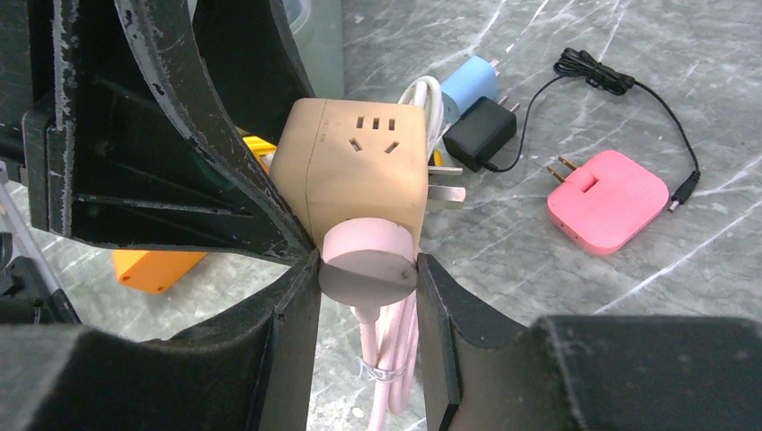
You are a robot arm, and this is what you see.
Input: If this photo were flipped left to right, would the pink charger at (608, 200) appear to the left or right of the blue adapter at (472, 81)?
Output: left
Input: Suppose the picture is mirrored left-to-right. Is the pink charger at (608, 200) then to the left or right of the blue adapter at (472, 81)?
Output: left
Input: In a y-up frame laid over the photo, is the y component of the offset vector from the pink charger at (608, 200) toward the blue adapter at (472, 81) negative or positive?
Output: positive
